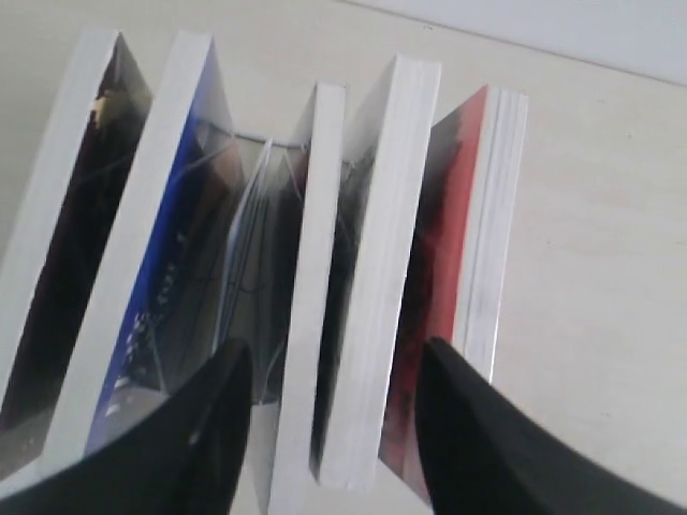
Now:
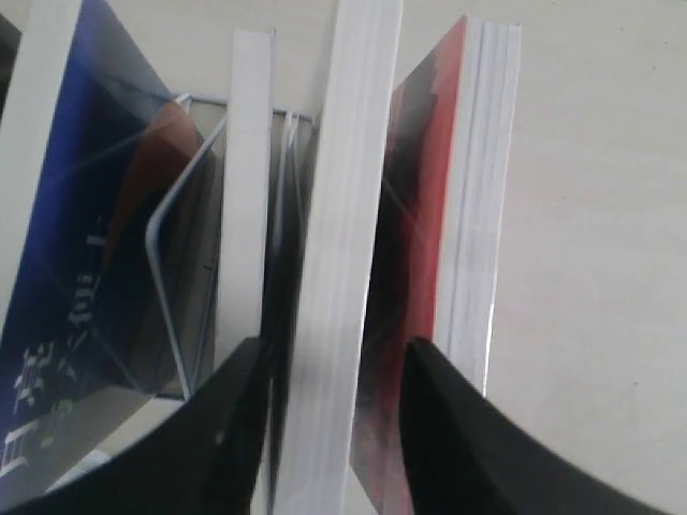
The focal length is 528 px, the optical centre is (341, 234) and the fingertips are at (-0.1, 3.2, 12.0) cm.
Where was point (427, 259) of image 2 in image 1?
[448, 276]
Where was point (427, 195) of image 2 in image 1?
[450, 221]
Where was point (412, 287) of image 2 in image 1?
[434, 301]
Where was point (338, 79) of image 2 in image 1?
[390, 130]
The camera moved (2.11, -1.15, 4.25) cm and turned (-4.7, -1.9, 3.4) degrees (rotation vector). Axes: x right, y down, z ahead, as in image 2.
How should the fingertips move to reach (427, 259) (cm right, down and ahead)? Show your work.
In image 1: (448, 276)
Lens distortion: small
Without the rotation = (448, 276) rotated by (4.7, 1.9, -3.4) degrees = (467, 226)
Disparity in x = 467 - 427 = 40 px
Pixels from centre = 467 - 341 = 126 px
Depth = (focal length × move right - pixels from centre × move ahead) / disparity = (528 × 2.11 - 126 × 4.25) / 40 = (1114.08 - 535.5) / 40 = 578.58 / 40 = 14.5 cm
Right of the camera = (x - centre x) × depth / focal length = (427 - 341) × 14.5 / 528 = 2.4 cm
Down from the camera = (y - centre y) × depth / focal length = (259 - 234) × 14.5 / 528 = 0.7 cm
From the fingertips = (right, down, depth) - fingertips = (2.4, 0.7, 14.5) - (-0.1, 3.2, 12.0) = (2.5, -2.5, 2.5) cm
Between the fingers? no
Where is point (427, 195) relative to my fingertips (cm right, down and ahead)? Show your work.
In image 1: (450, 221)
Lens distortion: small
Without the rotation = (450, 221) rotated by (4.7, 1.9, -3.4) degrees = (467, 170)
Disparity in x = 467 - 427 = 40 px
Pixels from centre = 467 - 341 = 126 px
Depth = (focal length × move right - pixels from centre × move ahead) / disparity = (528 × 2.11 - 126 × 4.25) / 40 = (1114.08 - 535.5) / 40 = 578.58 / 40 = 14.5 cm
Right of the camera = (x - centre x) × depth / focal length = (427 - 341) × 14.5 / 528 = 2.4 cm
Down from the camera = (y - centre y) × depth / focal length = (195 - 234) × 14.5 / 528 = -1.1 cm
From the fingertips = (right, down, depth) - fingertips = (2.4, -1.1, 14.5) - (-0.1, 3.2, 12.0) = (2.5, -4.3, 2.5) cm
Between the fingers? no
